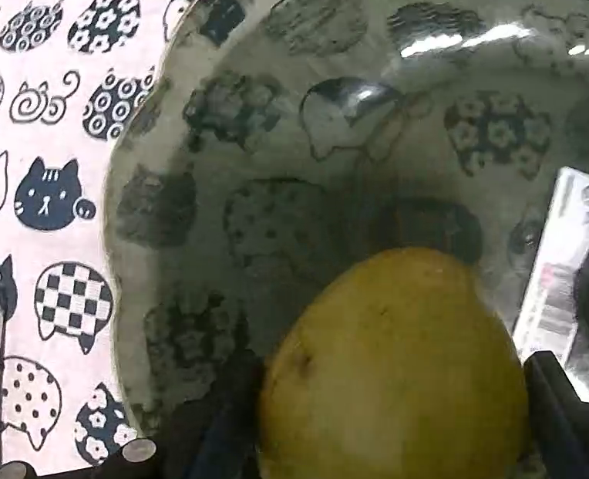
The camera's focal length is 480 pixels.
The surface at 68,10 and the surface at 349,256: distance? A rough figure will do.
about 191 millimetres

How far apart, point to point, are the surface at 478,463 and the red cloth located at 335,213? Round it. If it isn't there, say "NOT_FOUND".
NOT_FOUND

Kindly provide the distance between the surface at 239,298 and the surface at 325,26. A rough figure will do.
about 113 millimetres

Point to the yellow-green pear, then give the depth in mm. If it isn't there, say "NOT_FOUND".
394,406, 84 millimetres

